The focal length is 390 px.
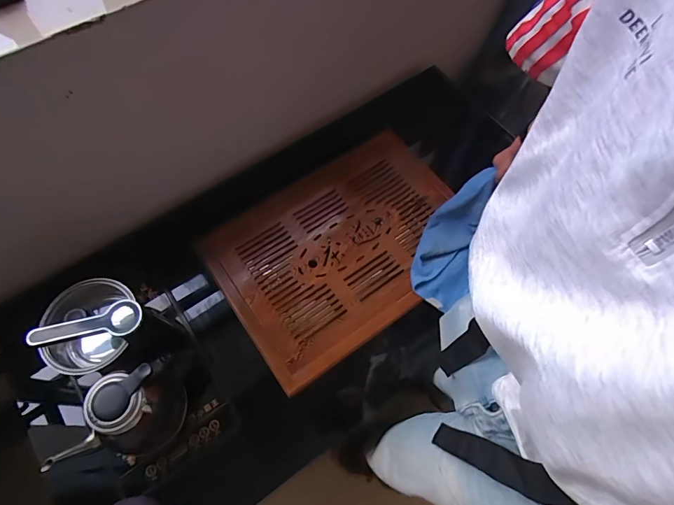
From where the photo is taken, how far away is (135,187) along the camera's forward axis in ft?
2.652

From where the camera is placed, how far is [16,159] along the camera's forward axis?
62.0 cm

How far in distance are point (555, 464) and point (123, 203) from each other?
0.860 metres

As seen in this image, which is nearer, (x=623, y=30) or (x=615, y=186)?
(x=615, y=186)

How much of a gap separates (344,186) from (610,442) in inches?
30.15

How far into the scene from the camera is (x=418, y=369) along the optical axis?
0.849m

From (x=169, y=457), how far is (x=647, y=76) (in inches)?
30.85

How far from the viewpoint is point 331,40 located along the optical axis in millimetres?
891

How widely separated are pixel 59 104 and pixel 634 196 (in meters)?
0.722

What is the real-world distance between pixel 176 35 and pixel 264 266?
0.438m

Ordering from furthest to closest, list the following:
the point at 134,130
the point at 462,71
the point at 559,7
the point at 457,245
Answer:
the point at 462,71 → the point at 457,245 → the point at 134,130 → the point at 559,7

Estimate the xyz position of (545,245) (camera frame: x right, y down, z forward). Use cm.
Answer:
(12.7, -0.4, 24.2)

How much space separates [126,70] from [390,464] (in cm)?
78.5

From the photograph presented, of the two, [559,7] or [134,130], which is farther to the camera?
[134,130]

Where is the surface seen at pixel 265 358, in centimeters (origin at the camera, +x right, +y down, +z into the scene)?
(-13.5, 20.0, 73.3)

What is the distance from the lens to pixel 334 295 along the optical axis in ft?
2.582

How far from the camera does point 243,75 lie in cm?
80.7

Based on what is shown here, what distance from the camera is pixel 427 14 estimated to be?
1.019 meters

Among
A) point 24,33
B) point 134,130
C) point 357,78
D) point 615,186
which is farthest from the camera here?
point 357,78

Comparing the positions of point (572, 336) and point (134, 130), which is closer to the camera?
point (572, 336)

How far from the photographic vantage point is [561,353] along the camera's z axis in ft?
0.664

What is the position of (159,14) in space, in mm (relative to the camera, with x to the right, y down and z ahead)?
(-268, -360, 585)

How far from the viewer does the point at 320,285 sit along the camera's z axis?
79.8cm
